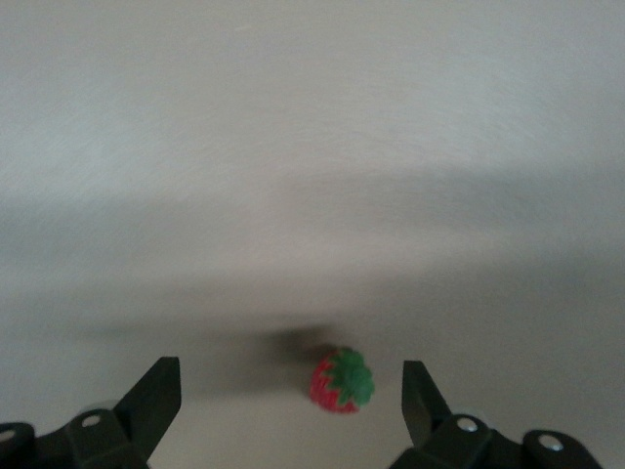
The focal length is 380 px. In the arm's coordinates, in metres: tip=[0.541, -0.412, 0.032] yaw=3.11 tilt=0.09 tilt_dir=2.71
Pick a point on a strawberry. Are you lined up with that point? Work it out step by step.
Strawberry: pixel (342, 385)
Spot straight below the gripper: (290, 348)
Offset right in the picture ≈ 0.024 m
Offset up in the picture ≈ -0.010 m
Picture right, in the arm's axes = (cos(yaw), sin(yaw)) = (cos(3.11), sin(3.11)) = (-1.000, 0.032)
Picture up, in the arm's axes = (-sin(yaw), cos(yaw)) = (-0.032, -1.000)
Move = offset right · picture right + offset up · picture up = 0.024 · (-1.000, 0.032) + (-0.010) · (-0.032, -1.000) = (-0.024, 0.011) m
New position = tip + move = (0.541, -0.412) + (-0.024, 0.011) = (0.517, -0.401) m
Length of the move = √((-0.024)² + 0.011²) = 0.026 m
Lined up (within 0.02 m)? 0.026 ≥ 0.02, so no
